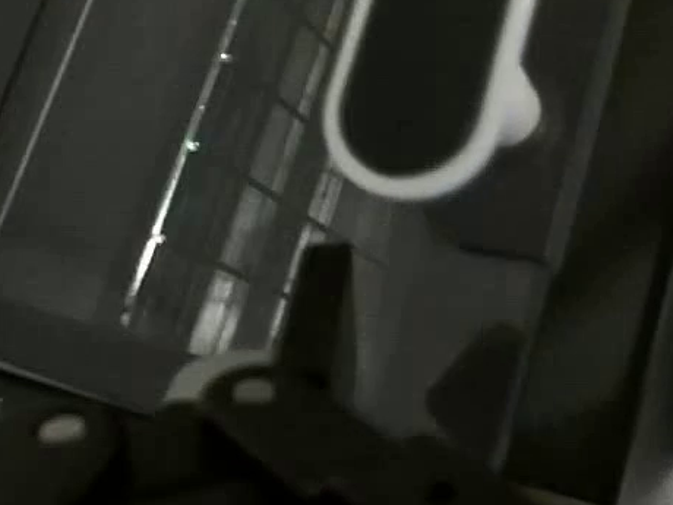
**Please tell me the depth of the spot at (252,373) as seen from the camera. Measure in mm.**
119 mm

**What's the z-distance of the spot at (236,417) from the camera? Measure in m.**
0.114 m

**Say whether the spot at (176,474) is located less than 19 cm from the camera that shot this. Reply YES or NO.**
YES

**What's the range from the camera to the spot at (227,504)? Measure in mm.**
116 mm

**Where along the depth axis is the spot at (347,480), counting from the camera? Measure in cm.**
9.5 cm

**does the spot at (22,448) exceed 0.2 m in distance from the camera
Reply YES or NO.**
NO

